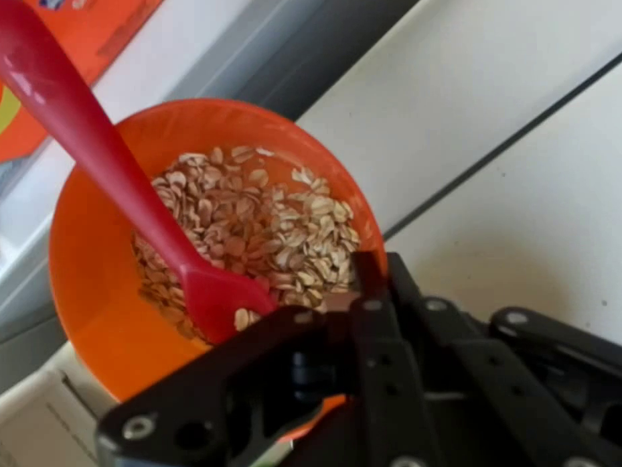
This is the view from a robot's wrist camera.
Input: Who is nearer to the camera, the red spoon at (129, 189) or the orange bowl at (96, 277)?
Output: red spoon
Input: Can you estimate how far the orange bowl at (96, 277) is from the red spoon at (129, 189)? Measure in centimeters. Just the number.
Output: 6.2
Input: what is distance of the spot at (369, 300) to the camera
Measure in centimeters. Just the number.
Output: 13.0
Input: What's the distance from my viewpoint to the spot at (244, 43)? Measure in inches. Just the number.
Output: 11.9
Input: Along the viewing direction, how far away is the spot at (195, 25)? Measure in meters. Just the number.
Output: 0.277
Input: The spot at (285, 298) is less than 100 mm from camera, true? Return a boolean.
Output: false
